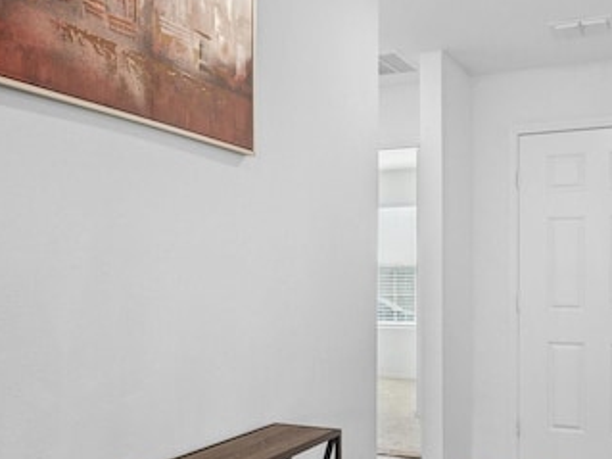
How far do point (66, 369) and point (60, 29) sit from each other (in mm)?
702

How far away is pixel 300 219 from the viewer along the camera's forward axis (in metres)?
2.48

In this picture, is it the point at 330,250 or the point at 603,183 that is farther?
the point at 603,183

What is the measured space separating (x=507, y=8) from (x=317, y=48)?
130 centimetres

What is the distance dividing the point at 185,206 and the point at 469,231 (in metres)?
2.80

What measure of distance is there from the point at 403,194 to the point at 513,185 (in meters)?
3.54

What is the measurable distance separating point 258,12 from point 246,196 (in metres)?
0.57

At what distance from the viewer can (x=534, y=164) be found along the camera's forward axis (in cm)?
434

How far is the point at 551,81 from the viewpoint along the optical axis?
4327 mm

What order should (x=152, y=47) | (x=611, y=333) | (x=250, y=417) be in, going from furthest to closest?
1. (x=611, y=333)
2. (x=250, y=417)
3. (x=152, y=47)

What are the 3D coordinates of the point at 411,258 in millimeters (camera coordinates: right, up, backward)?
(1155, -317, -7916)

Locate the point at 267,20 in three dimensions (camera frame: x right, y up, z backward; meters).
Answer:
(-0.11, 0.64, -2.37)

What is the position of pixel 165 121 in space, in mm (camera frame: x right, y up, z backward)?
(-341, 260, -1870)

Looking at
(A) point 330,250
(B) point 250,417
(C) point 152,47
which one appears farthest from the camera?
(A) point 330,250

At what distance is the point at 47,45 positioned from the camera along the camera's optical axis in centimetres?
155

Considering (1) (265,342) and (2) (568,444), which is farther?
(2) (568,444)

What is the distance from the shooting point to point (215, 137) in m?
2.05

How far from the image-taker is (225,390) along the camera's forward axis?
207cm

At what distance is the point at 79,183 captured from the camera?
1.63 m

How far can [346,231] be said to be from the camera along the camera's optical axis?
9.09ft

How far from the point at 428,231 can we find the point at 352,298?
4.40ft

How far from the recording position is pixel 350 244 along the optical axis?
279 cm

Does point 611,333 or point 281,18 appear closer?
point 281,18
